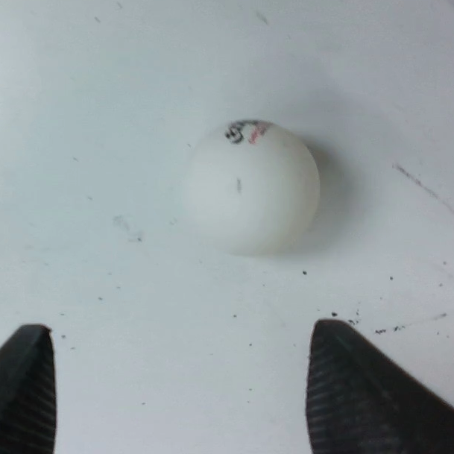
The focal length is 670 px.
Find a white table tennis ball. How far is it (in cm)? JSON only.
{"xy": [232, 164], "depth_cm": 18.0}
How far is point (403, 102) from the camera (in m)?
0.204
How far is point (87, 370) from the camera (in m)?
0.213
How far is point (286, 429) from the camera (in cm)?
20.8
